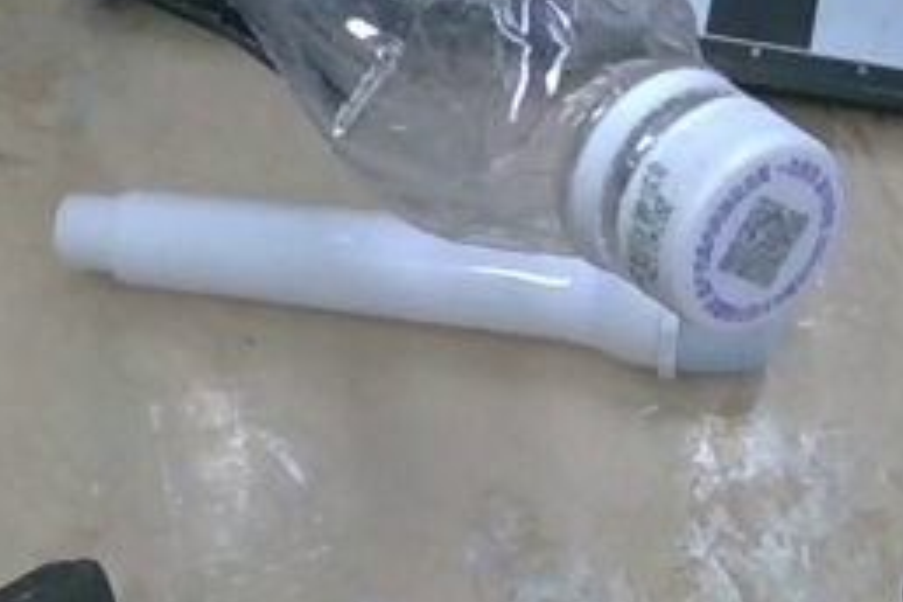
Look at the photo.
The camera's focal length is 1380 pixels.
Prompt: To set a block down between the white cap at (705, 197) and the bottle at (470, 22) in the image, which side of the white cap at (705, 197) should it go on, left or right?
Response: left

Prompt: Trimming the picture strip by strip from its bottom, does the white cap at (705, 197) survive longer than the bottle at (470, 22)?
Response: no

Prompt: If this image were a map with north pointing up, which of the bottle at (470, 22) or the white cap at (705, 197) would lie further north?
Response: the bottle

Prompt: Which way would you flick the white cap at (705, 197), left or right from the camera's view, to widen its gap to the bottle at (470, 22)?
Response: right

Prompt: Would someone be mistaken to describe the white cap at (705, 197) as smaller than the bottle at (470, 22)?
Response: no

